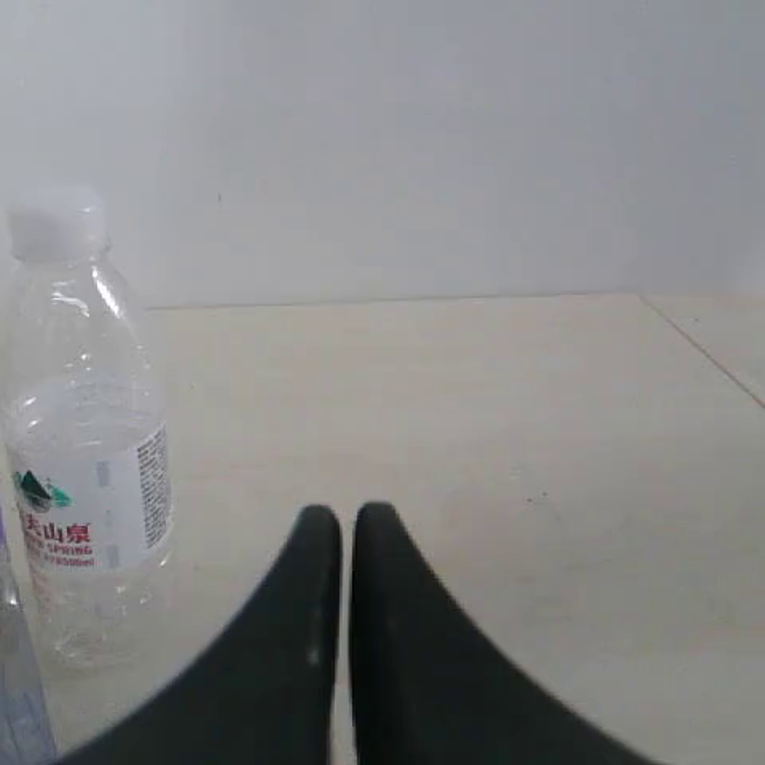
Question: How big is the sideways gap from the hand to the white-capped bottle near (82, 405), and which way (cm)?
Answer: 9.7 centimetres left.

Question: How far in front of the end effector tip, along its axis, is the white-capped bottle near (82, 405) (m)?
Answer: Roughly 0.162 metres.

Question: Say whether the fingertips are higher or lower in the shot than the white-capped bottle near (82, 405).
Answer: Lower.

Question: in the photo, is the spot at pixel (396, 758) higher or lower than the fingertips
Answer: Lower.

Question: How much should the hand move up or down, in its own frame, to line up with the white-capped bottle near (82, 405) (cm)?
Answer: 4.7 centimetres down.

